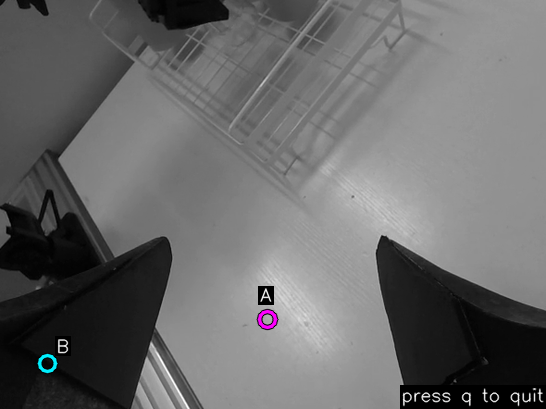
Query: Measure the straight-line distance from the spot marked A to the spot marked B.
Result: About 0.391 metres
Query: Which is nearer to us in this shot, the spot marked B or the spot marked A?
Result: The spot marked B
